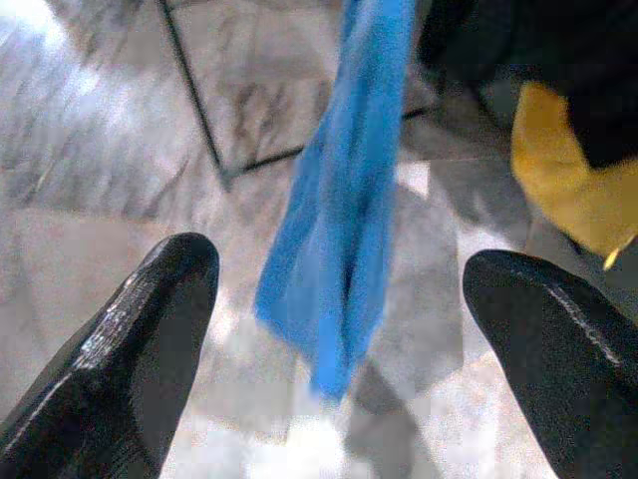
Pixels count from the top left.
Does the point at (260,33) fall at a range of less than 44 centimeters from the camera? No.
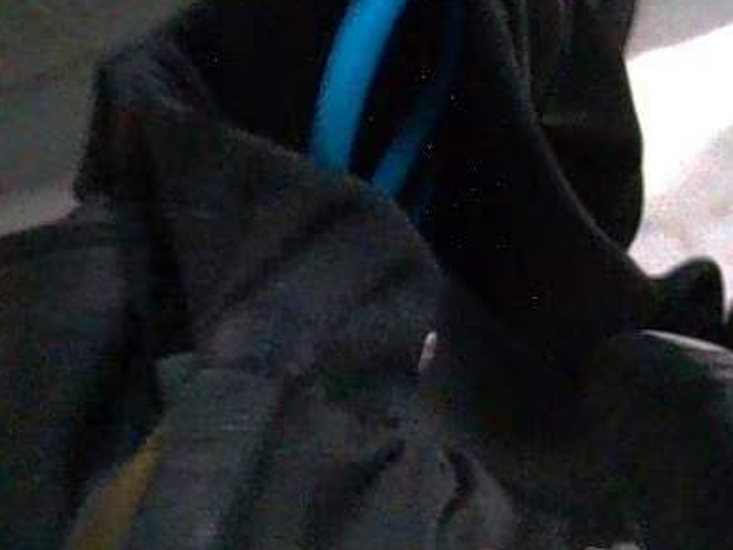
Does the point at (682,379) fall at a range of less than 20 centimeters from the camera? Yes.
